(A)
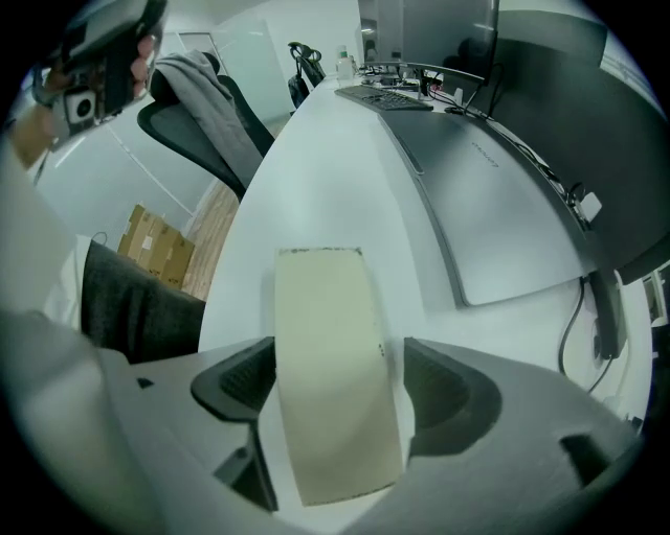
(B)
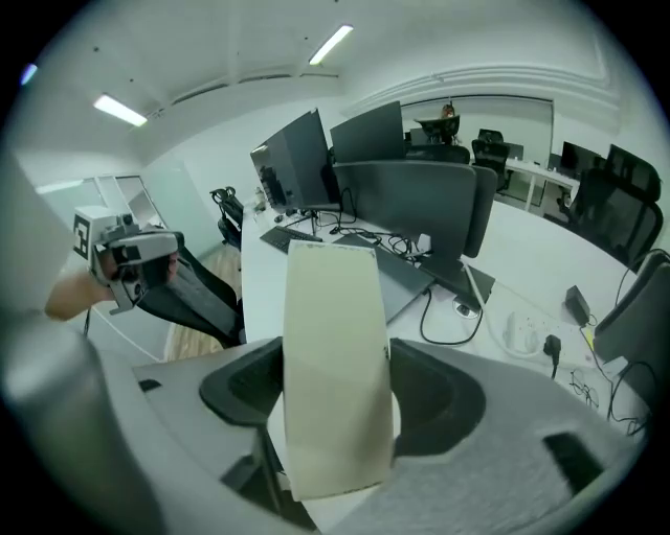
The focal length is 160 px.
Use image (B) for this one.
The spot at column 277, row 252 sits 69 centimetres from the camera.
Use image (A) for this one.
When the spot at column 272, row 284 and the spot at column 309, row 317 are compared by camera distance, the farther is the spot at column 272, row 284.
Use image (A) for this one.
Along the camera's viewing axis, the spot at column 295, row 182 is 19 centimetres out.
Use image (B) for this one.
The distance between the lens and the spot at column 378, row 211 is 57 centimetres.
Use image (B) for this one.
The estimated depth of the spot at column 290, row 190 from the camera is 74 centimetres.
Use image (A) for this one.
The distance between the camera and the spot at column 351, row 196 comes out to 16 centimetres.
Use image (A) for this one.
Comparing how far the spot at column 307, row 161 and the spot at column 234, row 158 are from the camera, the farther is the spot at column 234, row 158.
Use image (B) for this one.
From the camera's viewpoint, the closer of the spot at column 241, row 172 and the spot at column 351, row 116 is the spot at column 241, row 172.
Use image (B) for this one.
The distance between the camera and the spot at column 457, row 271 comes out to 34 centimetres.
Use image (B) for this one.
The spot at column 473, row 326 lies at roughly 25 centimetres from the camera.
